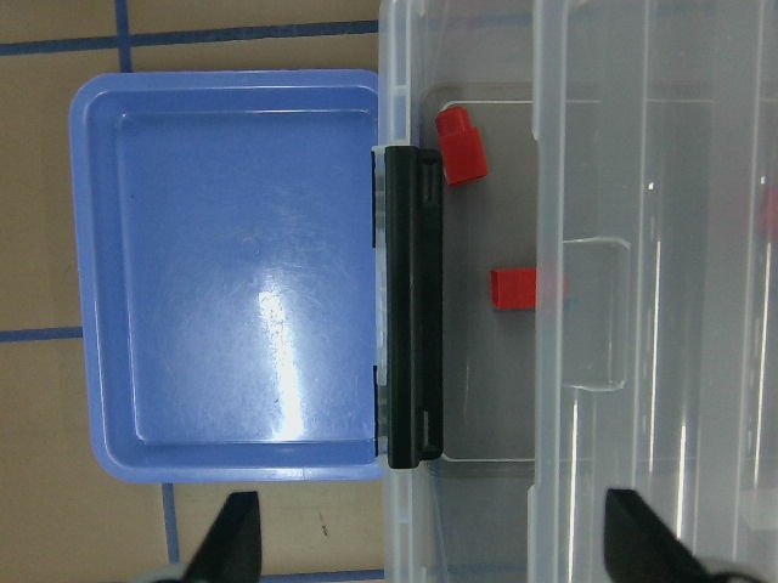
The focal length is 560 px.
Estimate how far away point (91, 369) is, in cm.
46.2
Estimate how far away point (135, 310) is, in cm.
48.1
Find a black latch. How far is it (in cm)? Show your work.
Pixel: (415, 170)
Edge pixels: (413, 147), (413, 467)
Size in the image = 467 − 147 = 320 px
Real size ≈ 17.7 cm
Distance = focal length × real size / size in the image = 560 × 17.7 / 320 = 31.0 cm
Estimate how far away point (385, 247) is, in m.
0.31
